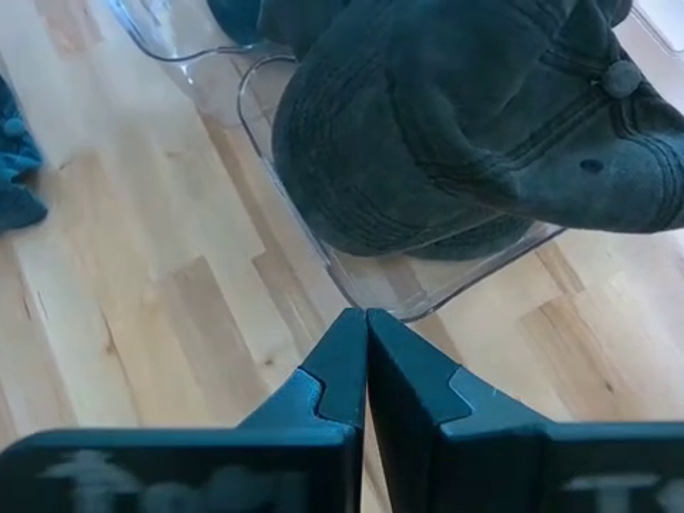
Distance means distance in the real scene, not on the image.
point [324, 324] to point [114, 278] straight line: 165 mm
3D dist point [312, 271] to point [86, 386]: 187 mm
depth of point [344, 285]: 341 mm
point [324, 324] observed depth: 336 mm
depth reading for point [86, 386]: 334 mm
